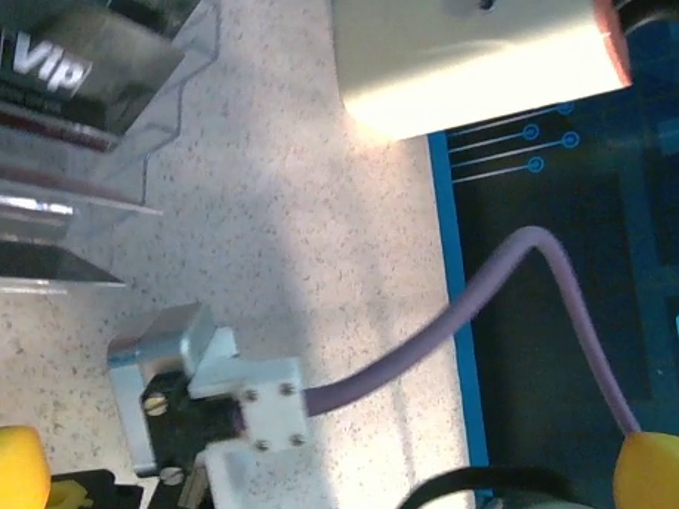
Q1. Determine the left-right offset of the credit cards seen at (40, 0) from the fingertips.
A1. left 87 mm

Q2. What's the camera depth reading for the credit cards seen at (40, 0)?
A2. 170 mm

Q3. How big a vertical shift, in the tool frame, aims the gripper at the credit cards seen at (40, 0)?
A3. up 62 mm

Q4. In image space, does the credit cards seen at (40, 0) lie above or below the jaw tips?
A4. above

